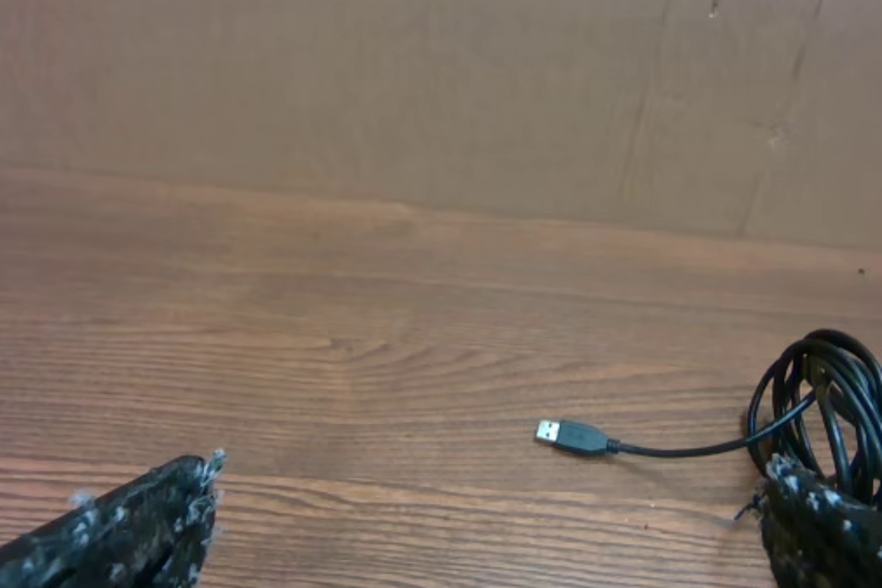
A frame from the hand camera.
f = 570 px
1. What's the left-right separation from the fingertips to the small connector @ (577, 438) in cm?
Right: 5 centimeters
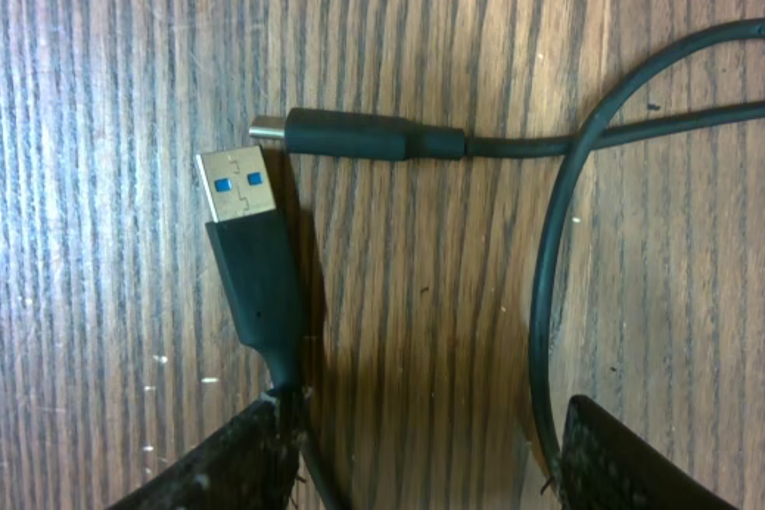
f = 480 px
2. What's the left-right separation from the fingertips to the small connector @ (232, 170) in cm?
Left: 4 centimeters
